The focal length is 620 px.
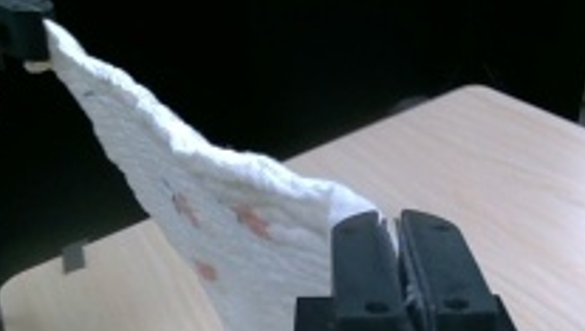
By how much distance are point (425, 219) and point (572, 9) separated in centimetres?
152.0

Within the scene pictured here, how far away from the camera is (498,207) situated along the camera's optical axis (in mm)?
558

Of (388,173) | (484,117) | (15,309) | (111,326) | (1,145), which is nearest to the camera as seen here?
(111,326)

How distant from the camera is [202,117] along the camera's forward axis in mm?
1241

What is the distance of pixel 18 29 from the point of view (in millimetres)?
279

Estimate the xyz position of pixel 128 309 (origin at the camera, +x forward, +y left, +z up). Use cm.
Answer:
(53.5, 14.1, -12.6)

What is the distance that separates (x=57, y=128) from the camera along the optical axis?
1.263m

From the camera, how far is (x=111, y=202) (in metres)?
1.364

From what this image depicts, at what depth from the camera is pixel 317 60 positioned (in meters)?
1.283

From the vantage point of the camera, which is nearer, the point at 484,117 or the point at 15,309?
the point at 15,309

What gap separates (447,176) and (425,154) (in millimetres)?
56

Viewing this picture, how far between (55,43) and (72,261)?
39.4cm

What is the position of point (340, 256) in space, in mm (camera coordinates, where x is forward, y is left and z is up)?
(93, -7, -14)

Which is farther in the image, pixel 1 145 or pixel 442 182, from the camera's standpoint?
pixel 1 145

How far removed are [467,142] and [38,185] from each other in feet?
3.119

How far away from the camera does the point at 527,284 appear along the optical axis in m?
0.465

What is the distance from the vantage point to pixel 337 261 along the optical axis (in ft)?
0.300

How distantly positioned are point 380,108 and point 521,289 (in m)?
0.943

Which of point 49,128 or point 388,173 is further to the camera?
point 49,128

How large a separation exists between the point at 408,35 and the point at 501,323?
1.314 metres

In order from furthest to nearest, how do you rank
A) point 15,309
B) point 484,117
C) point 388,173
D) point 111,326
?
1. point 484,117
2. point 388,173
3. point 15,309
4. point 111,326

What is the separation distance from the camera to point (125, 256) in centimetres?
60.6

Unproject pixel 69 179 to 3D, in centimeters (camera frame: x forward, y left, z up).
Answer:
(131.3, 46.1, -3.3)
